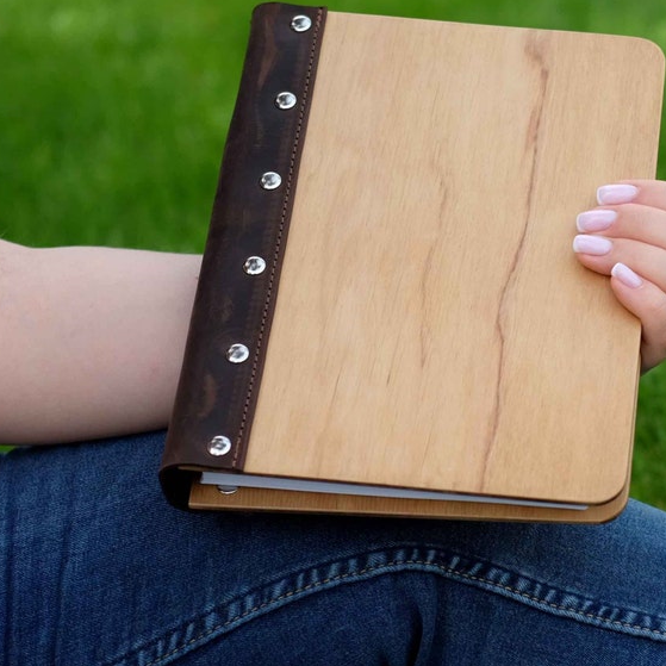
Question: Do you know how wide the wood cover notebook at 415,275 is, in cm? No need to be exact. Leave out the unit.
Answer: 19

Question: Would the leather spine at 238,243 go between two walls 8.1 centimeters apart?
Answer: Yes

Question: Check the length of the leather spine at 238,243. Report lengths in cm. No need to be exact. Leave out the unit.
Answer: 22

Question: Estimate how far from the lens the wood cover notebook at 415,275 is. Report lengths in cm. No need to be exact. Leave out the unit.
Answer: 79

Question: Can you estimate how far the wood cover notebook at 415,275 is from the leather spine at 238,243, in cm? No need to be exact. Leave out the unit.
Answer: 8

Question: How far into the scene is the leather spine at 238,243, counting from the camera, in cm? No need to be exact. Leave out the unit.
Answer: 80

